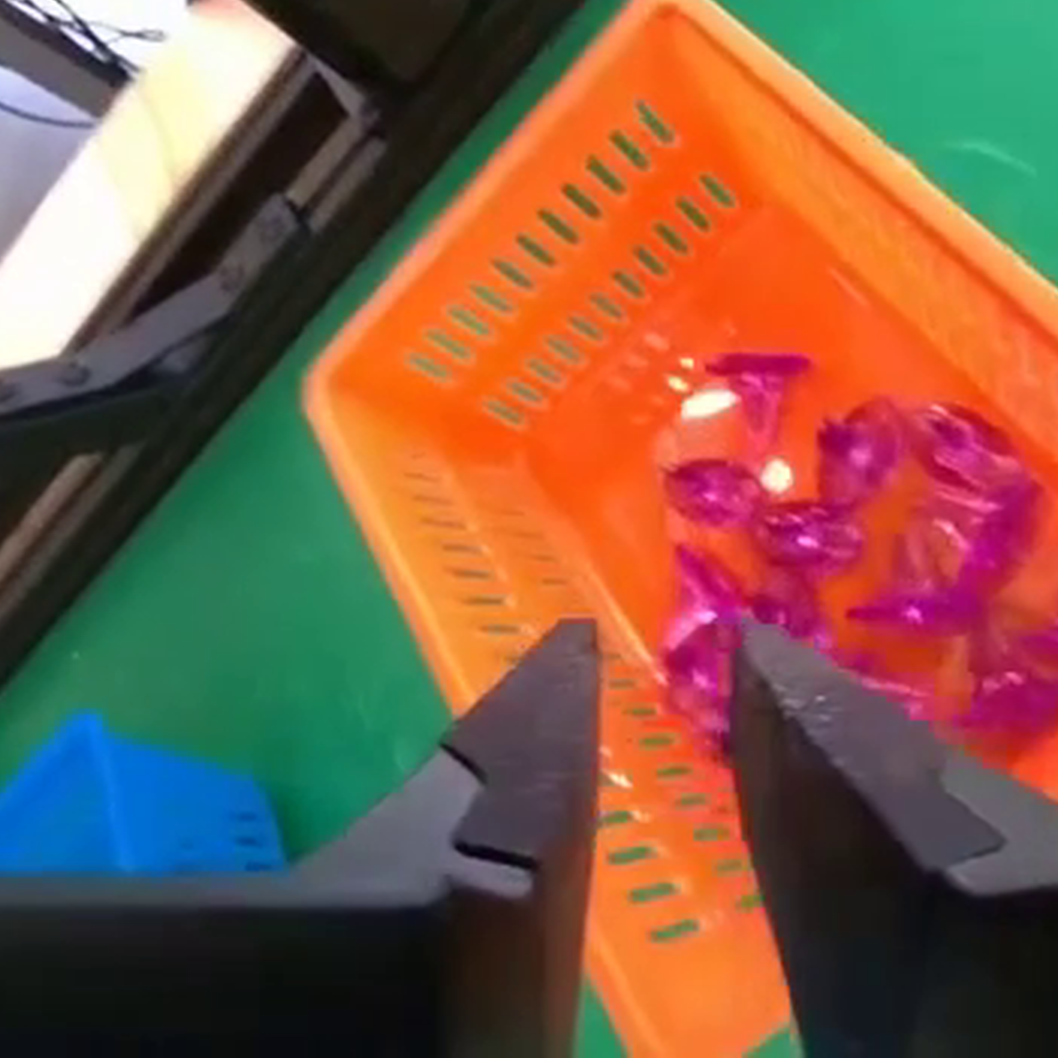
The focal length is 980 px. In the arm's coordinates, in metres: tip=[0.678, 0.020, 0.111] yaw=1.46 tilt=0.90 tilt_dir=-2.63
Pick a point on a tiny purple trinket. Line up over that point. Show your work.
Tiny purple trinket: at (712, 489)
Spot straight below the gripper: (949, 750)
Gap right in the image ~ -0.042 m
Gap up in the image ~ 0.057 m
Image right, in the arm's axes = (cos(yaw), sin(yaw)) = (cos(1.46), sin(1.46)) = (0.111, 0.994)
Image up, in the arm's axes = (-sin(yaw), cos(yaw)) = (-0.994, 0.111)
Move = gap right * image right + gap up * image up = -0.042 * (0.111, 0.994) + 0.057 * (-0.994, 0.111) = (-0.061, -0.035) m
Target = tip + move = (0.678, 0.020) + (-0.061, -0.035) = (0.617, -0.015) m
Distance to move = sqrt((-0.061)**2 + (-0.035)**2) = 0.070 m
Lined up before moving (within 0.02 m)? 0.070 >= 0.02, so no
